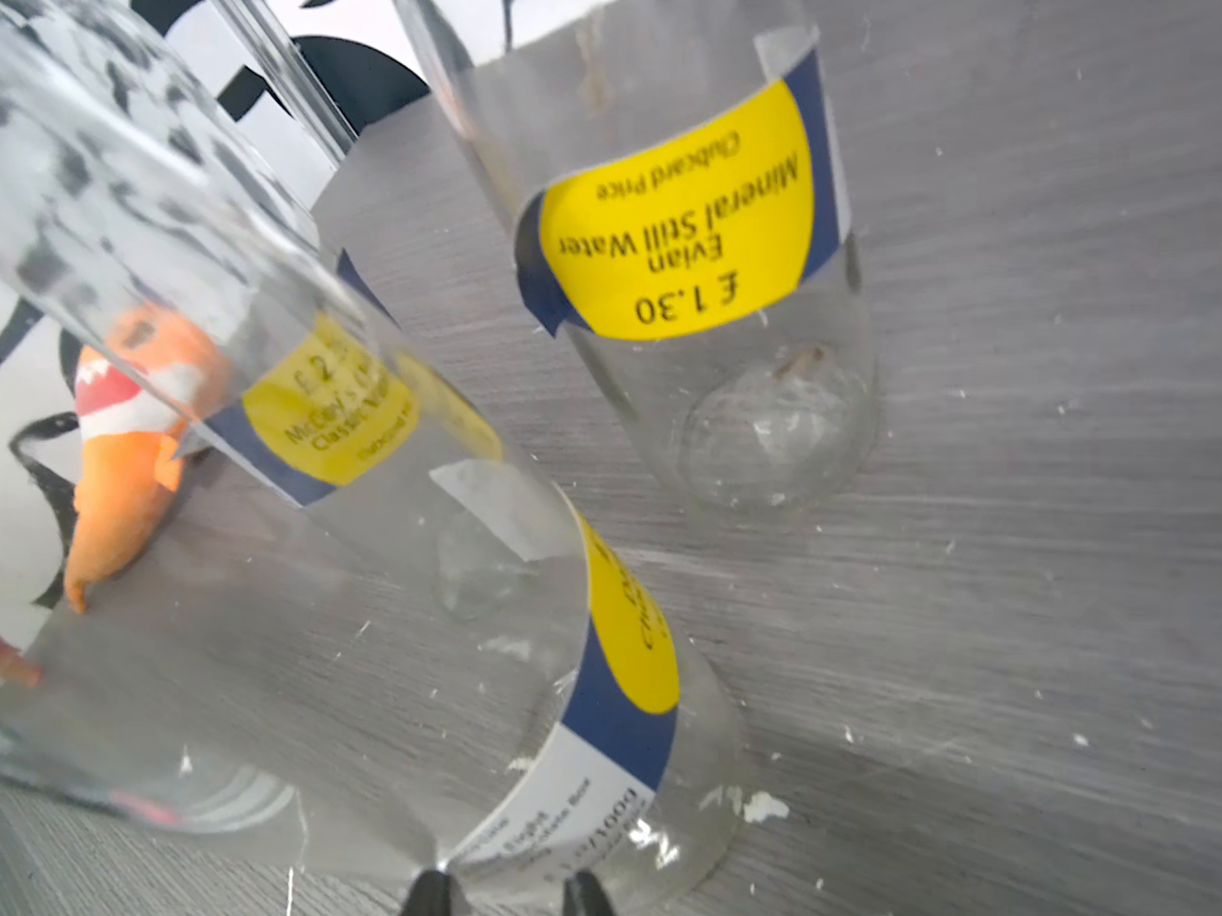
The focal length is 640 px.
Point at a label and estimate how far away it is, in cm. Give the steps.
Position in the image: (668, 241)
Edge pixels: (654, 147), (742, 317)
Size in pixels = sqrt((742 - 654)**2 + (317 - 147)**2) = 191 px
Physical size ~ 3.7 cm
Depth = focal length * physical size / size in pixels = 640 * 3.7 / 191 = 12.4 cm
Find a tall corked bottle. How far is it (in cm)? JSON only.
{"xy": [630, 83], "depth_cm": 10.2}
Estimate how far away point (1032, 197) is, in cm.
20.4
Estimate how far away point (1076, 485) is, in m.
0.157
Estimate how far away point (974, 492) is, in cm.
16.9
